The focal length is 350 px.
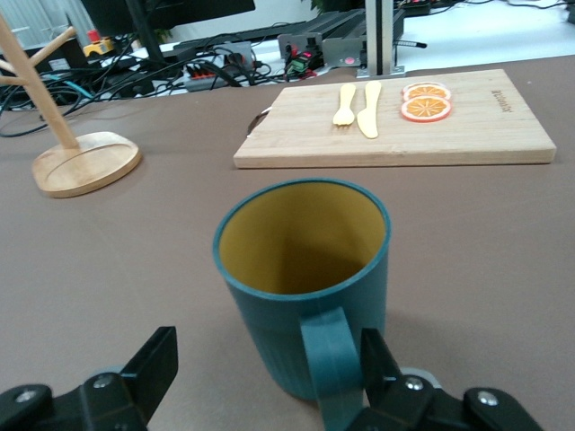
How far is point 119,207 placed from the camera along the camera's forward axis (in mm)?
399

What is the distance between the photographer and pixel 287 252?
0.681ft

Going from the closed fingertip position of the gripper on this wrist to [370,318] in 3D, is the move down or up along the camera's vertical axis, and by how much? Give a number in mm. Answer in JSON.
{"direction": "up", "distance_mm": 19}

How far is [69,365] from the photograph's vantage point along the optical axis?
9.41 inches

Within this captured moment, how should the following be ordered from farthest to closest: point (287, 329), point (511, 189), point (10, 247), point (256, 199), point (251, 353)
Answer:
point (10, 247) > point (511, 189) > point (251, 353) > point (256, 199) > point (287, 329)

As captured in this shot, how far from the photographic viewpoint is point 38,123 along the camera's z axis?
2.464 ft

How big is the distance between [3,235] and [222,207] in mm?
261

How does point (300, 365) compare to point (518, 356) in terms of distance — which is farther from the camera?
point (518, 356)

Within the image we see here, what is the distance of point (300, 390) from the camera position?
0.181 meters

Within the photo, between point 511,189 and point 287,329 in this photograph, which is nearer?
point 287,329

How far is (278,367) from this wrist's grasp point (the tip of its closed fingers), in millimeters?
15

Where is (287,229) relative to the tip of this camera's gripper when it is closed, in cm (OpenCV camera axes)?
(0.9, -5.7, 3.5)

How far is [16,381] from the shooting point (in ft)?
0.775

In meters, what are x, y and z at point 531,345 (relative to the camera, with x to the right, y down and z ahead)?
(0.137, 0.072, 0.197)

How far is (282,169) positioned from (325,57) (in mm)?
417

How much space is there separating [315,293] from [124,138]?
1.696ft

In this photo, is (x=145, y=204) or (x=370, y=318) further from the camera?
(x=145, y=204)

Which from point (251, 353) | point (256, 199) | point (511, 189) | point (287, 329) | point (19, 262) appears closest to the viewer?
point (287, 329)

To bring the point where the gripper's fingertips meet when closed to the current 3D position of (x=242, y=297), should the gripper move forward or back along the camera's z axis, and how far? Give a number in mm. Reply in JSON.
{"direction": "back", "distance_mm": 22}

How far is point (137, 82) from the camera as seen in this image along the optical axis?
80.6 cm

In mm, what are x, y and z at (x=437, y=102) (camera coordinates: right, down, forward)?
(178, -142, 420)

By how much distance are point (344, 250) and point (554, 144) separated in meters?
0.294

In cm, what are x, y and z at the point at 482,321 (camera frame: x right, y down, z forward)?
(11.8, 6.3, 21.3)

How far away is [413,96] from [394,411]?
1.419ft

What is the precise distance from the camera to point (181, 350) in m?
0.233

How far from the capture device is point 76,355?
0.244 metres

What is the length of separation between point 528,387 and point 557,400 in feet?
0.039
